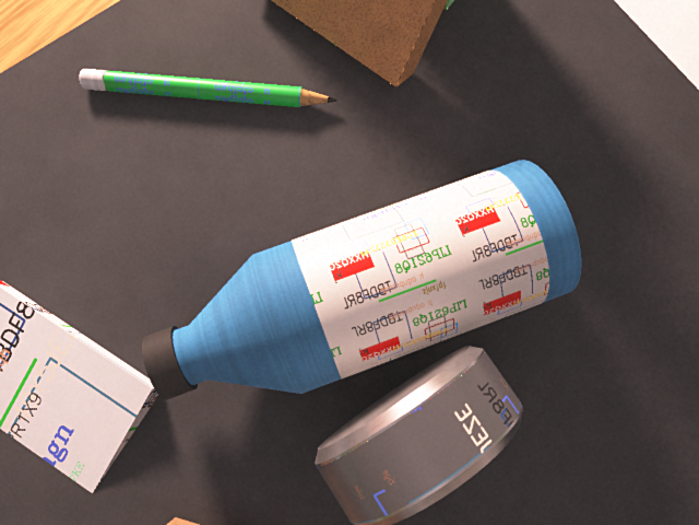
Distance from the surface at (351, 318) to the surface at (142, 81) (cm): 18.3
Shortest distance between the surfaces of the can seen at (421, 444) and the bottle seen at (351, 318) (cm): 0.6
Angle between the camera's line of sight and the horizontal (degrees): 78
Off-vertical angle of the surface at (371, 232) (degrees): 55
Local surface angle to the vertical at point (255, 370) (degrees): 39
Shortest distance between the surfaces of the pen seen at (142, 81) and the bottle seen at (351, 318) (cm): 7.8
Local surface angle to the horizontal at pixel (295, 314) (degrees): 6
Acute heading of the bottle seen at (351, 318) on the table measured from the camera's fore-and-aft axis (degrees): 68
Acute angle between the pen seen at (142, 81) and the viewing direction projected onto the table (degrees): 87
